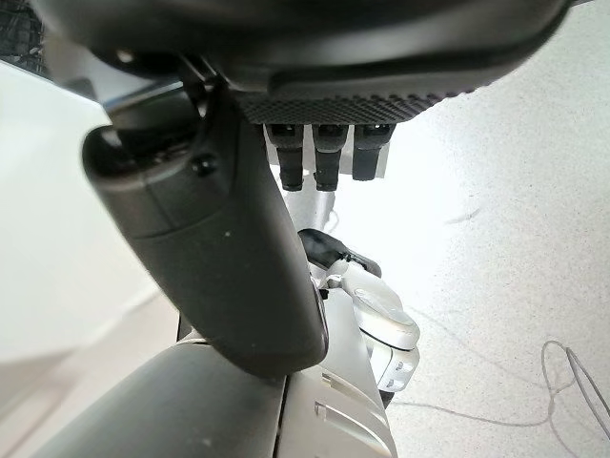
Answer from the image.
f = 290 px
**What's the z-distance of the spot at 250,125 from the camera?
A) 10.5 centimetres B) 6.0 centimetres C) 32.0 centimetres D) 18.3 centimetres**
B

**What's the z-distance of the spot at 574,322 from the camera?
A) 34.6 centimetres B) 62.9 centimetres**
B

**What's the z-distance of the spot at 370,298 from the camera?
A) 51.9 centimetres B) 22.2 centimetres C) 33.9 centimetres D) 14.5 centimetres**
C

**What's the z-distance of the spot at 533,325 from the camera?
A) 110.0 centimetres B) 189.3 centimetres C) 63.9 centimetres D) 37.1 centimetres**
C

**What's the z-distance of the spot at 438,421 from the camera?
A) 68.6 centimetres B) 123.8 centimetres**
A

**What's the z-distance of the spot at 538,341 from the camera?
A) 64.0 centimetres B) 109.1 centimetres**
A

